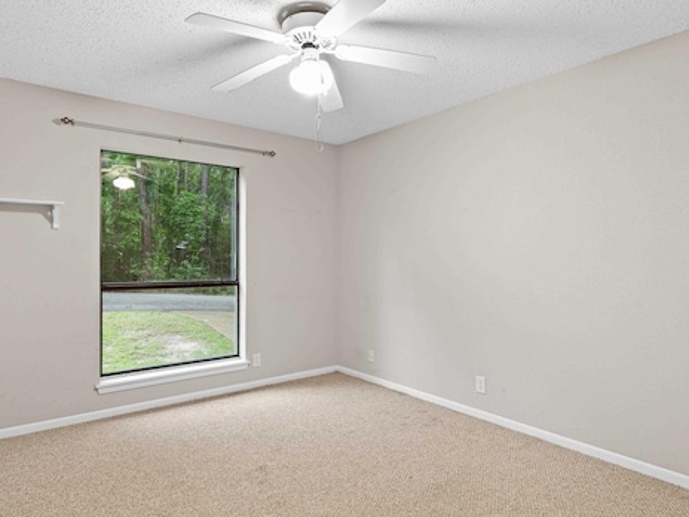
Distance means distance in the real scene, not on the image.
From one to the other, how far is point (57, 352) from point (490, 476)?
9.64 feet

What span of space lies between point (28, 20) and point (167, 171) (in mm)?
1631

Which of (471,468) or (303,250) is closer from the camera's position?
(471,468)

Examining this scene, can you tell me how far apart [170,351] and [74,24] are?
8.22ft

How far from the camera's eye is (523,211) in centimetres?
328

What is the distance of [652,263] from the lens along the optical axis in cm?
265

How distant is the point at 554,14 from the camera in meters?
2.33

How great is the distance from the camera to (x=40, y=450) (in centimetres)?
281

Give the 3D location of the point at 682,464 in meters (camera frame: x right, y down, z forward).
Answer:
(1.77, 1.08, 2.54)

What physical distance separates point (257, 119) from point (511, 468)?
3153 mm

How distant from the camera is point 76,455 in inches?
109

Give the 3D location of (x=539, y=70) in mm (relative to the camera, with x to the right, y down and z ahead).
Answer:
(1214, -1172, 3019)

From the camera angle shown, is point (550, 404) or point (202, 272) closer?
point (550, 404)

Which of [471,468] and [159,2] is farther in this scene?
[471,468]

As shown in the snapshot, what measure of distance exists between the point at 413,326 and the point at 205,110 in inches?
96.9

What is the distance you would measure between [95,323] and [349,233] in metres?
2.40

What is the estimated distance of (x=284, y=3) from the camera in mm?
2185

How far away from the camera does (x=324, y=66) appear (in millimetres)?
2266

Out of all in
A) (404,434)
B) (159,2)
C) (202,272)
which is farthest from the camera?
(202,272)

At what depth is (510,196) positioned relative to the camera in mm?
3356

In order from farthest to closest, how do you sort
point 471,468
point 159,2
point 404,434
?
point 404,434 > point 471,468 > point 159,2

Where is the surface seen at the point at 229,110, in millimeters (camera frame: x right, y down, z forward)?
(-917, -1170, 3720)

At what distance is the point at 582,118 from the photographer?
116 inches
